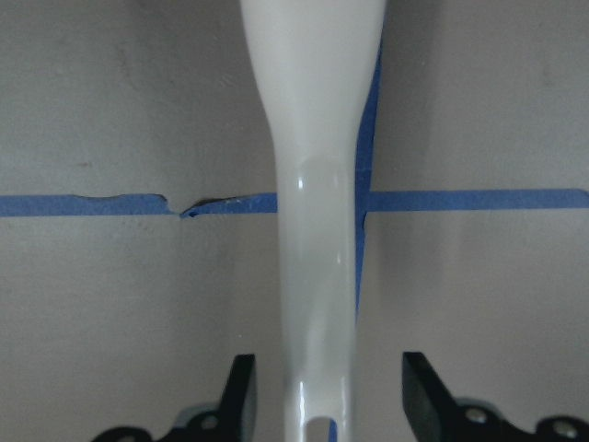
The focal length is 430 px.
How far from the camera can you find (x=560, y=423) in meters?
0.103

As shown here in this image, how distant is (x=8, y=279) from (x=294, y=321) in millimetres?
159

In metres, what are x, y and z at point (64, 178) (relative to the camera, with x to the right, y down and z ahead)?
(-0.097, -0.019, 0.179)

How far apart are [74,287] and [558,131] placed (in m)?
0.229

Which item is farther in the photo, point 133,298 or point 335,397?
point 133,298

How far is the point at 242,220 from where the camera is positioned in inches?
7.56

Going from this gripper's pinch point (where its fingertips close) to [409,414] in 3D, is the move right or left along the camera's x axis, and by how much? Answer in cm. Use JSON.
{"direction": "right", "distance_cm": 2.8}

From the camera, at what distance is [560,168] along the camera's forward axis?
18.8 centimetres

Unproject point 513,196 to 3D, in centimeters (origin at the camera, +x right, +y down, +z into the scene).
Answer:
(9.9, -1.2, 19.3)

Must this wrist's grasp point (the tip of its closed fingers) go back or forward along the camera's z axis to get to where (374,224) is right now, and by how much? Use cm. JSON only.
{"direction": "forward", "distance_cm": 3.5}

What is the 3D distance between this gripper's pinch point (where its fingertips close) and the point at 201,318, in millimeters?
82

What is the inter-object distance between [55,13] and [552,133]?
199 millimetres

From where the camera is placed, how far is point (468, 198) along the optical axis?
192 millimetres

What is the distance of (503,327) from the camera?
22.9cm

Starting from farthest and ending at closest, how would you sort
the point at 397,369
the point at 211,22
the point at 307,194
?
1. the point at 397,369
2. the point at 211,22
3. the point at 307,194

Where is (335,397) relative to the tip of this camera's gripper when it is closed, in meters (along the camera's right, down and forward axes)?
(-0.001, -0.008, -0.039)

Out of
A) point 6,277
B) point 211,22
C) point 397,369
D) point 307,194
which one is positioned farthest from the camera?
point 397,369

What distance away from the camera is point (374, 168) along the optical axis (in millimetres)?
183

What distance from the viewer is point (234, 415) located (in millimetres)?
116

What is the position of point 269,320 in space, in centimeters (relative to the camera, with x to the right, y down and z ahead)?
(-1.4, 5.0, 21.8)

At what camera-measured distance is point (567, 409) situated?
10.34 inches

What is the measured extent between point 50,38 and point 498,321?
24.1 centimetres

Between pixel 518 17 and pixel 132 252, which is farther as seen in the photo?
pixel 132 252

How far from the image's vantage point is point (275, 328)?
22.1cm

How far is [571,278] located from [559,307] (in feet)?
0.060

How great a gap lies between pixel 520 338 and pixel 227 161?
7.23 inches

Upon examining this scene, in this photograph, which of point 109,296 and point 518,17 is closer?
point 518,17
